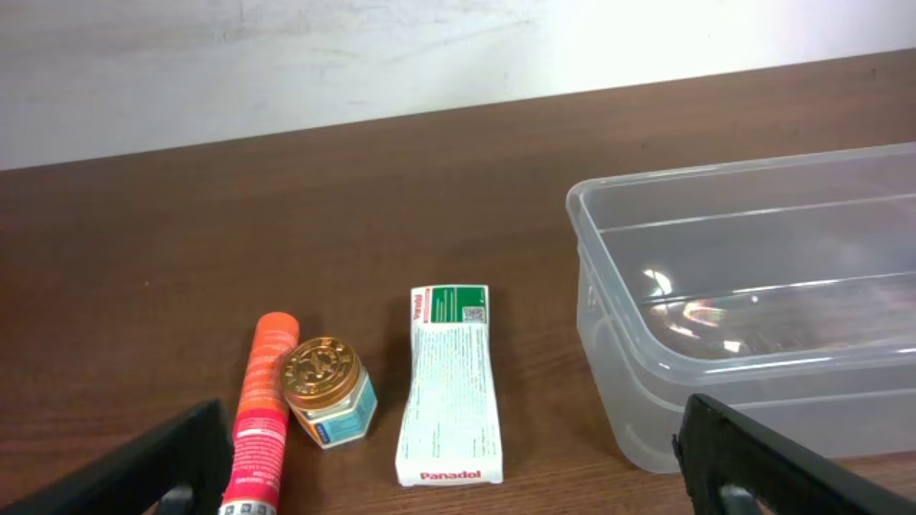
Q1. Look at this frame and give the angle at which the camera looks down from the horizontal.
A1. around 40°

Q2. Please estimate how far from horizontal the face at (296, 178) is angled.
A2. around 0°

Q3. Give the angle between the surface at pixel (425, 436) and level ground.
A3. around 3°

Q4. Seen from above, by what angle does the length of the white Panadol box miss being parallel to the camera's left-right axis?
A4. around 90°

